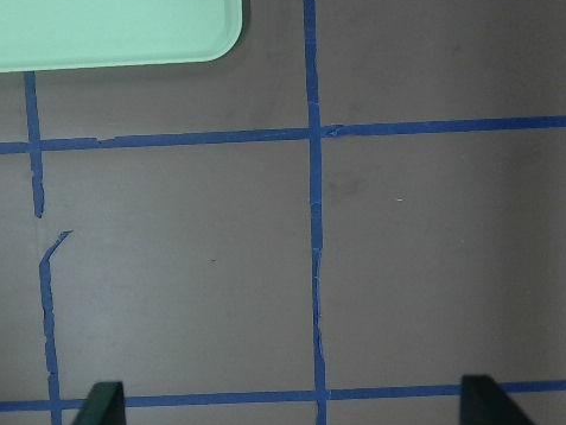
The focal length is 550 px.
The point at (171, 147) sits 48.0cm from the camera.
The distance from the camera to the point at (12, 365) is 50.4cm.
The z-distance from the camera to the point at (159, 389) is 51.5cm.
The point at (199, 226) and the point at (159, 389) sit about 16.1cm from each other.
